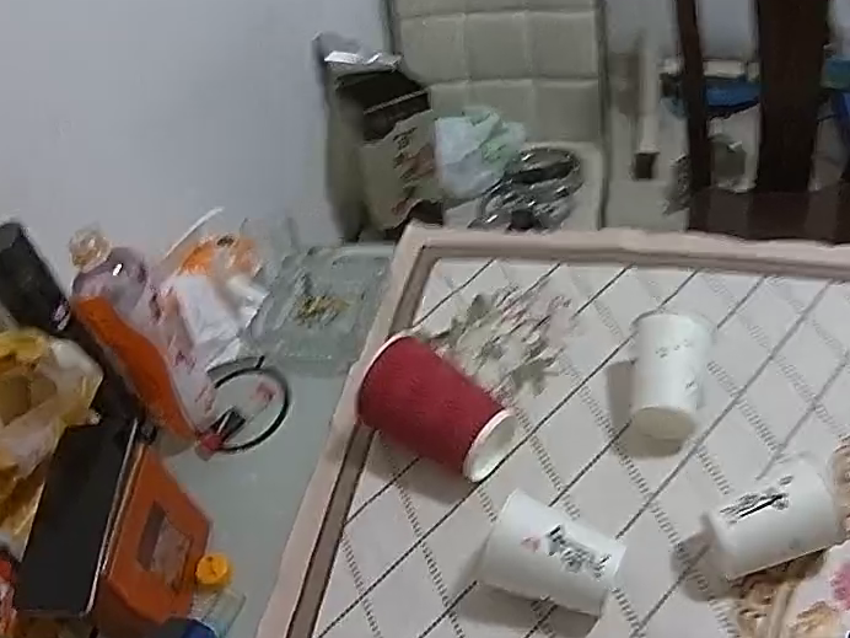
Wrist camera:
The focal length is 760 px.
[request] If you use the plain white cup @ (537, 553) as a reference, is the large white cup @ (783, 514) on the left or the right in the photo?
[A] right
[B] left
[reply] [A] right
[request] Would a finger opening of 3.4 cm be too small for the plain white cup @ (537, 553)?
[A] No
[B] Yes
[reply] [B] Yes
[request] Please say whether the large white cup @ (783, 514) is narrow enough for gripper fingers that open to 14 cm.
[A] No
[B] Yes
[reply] [B] Yes
